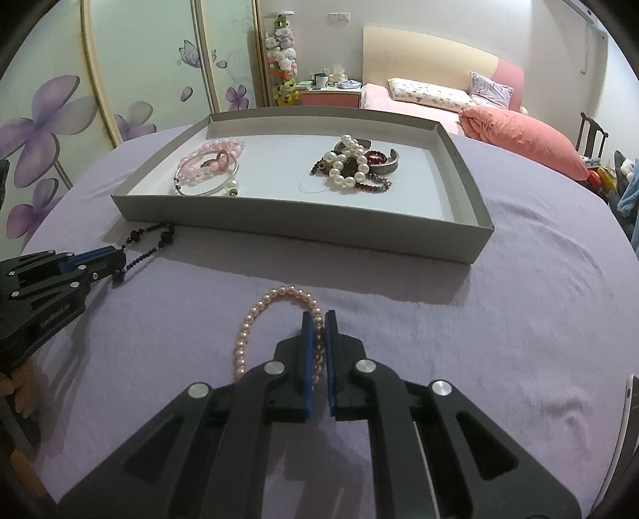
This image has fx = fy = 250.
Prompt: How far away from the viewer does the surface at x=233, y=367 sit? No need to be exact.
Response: The camera is 11 cm from the surface at x=233, y=367.

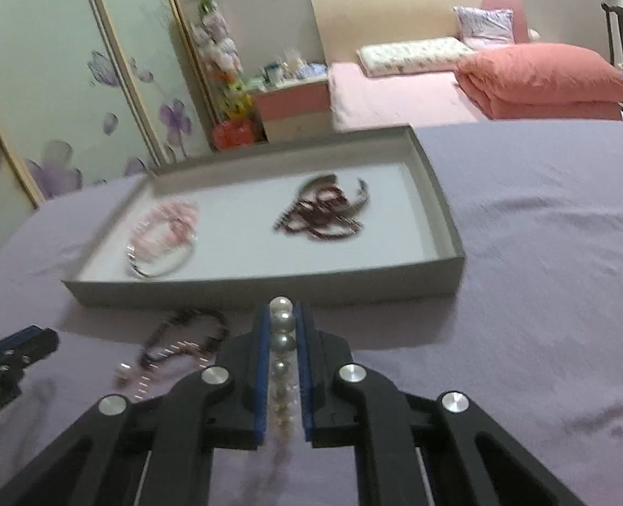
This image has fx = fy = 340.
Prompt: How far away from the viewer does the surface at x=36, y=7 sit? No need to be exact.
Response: The camera is 64 cm from the surface at x=36, y=7.

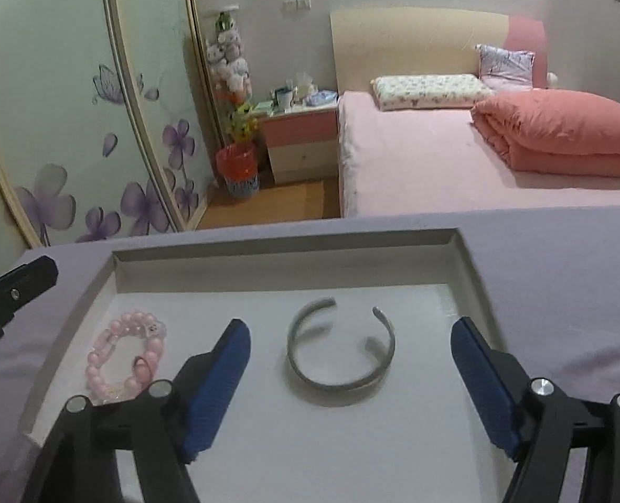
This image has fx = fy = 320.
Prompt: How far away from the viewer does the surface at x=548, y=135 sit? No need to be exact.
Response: The camera is 77 cm from the surface at x=548, y=135.

